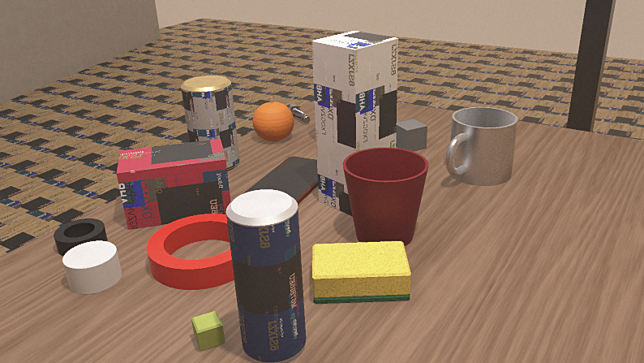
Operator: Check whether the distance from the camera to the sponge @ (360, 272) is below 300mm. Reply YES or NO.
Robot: NO.
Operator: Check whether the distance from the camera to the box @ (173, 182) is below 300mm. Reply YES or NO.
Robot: NO.
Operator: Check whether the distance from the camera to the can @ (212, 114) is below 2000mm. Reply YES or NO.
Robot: YES.
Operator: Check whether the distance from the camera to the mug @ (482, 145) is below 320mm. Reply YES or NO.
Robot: NO.
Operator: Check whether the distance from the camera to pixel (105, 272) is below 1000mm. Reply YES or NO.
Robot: YES.
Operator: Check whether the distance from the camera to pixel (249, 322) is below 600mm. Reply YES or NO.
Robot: YES.
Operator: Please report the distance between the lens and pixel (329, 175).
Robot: The camera is 689mm from pixel (329, 175).
